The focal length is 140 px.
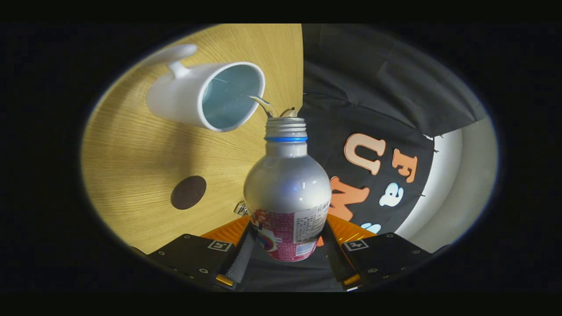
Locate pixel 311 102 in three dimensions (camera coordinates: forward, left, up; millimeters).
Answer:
(904, -185, 463)

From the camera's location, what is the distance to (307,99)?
0.906 meters

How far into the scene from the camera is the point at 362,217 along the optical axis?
0.739 meters

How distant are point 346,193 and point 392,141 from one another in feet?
1.838

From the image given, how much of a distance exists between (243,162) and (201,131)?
258 mm

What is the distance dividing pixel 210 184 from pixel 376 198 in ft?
3.068

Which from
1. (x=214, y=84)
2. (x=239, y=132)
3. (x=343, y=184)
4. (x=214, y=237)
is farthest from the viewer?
(x=343, y=184)

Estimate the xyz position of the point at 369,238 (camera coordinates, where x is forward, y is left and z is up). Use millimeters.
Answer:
(73, -62, -65)

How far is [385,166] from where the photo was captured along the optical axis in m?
0.784

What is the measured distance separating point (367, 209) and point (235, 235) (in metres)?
0.920

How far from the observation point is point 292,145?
9.4cm

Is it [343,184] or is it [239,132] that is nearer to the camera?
[239,132]

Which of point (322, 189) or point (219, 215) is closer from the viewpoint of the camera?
point (322, 189)

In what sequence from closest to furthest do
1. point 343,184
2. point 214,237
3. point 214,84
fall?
1. point 214,237
2. point 214,84
3. point 343,184

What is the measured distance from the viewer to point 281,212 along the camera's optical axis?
3.46 inches

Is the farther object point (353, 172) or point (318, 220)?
point (353, 172)

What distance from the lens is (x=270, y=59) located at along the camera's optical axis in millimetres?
263

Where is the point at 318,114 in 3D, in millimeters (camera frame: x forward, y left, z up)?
(892, -225, 354)

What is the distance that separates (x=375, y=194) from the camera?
0.770 m

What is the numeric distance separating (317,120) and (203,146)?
0.801 metres

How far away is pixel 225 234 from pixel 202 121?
10.8 cm

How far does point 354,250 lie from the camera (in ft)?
0.204

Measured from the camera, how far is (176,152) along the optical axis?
0.549ft
